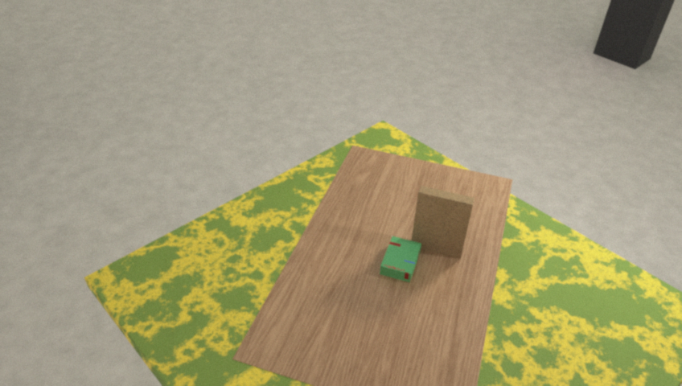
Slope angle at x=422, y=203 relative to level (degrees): 90
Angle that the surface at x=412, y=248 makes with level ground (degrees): 0
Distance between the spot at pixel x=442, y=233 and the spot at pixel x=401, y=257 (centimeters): 8.1
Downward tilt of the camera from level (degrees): 41
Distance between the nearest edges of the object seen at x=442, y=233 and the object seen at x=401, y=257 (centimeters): 0.7
